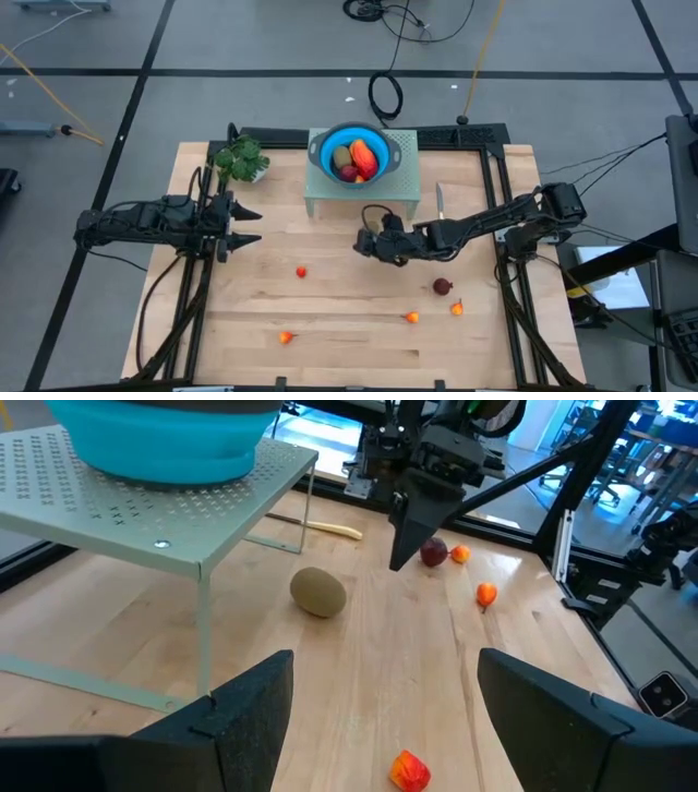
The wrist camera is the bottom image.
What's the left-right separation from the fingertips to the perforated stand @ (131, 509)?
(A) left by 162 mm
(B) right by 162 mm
A

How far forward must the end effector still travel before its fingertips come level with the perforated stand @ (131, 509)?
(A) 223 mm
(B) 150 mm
B

